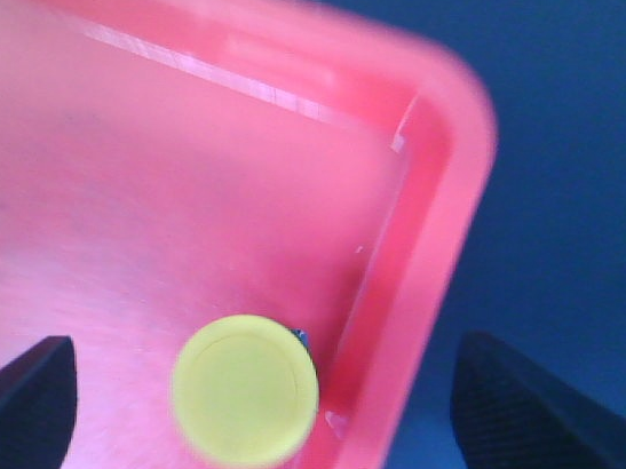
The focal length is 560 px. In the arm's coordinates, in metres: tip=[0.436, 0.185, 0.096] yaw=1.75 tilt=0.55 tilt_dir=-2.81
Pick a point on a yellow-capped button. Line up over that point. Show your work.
Yellow-capped button: pixel (245, 379)
Spot straight below the gripper: (271, 368)
Offset right in the picture ~ -0.007 m
Offset up in the picture ~ -0.003 m
Picture right, in the arm's axes = (cos(yaw), sin(yaw)) = (cos(1.75), sin(1.75)) = (-0.178, 0.984)
Picture up, in the arm's axes = (-sin(yaw), cos(yaw)) = (-0.984, -0.178)
Move = offset right * picture right + offset up * picture up = -0.007 * (-0.178, 0.984) + (-0.003) * (-0.984, -0.178) = (0.004, -0.006) m
New position = tip + move = (0.436, 0.185) + (0.004, -0.006) = (0.440, 0.179) m
Distance to move = sqrt(0.004**2 + (-0.006)**2) = 0.007 m
Lined up before moving (within 0.02 m)? 0.007 < 0.02, so yes
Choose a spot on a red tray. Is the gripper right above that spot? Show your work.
Red tray: pixel (143, 160)
Spot straight below the gripper: (271, 368)
Offset right in the picture ~ -0.061 m
Offset up in the picture ~ 0.080 m
Picture right, in the arm's axes = (cos(yaw), sin(yaw)) = (cos(1.75), sin(1.75)) = (-0.178, 0.984)
Picture up, in the arm's axes = (-sin(yaw), cos(yaw)) = (-0.984, -0.178)
Move = offset right * picture right + offset up * picture up = -0.061 * (-0.178, 0.984) + 0.080 * (-0.984, -0.178) = (-0.068, -0.074) m
New position = tip + move = (0.436, 0.185) + (-0.068, -0.074) = (0.368, 0.111) m
Distance to move = sqrt((-0.068)**2 + (-0.074)**2) = 0.100 m
Lined up (within 0.02 m)? 0.100 >= 0.02, so no
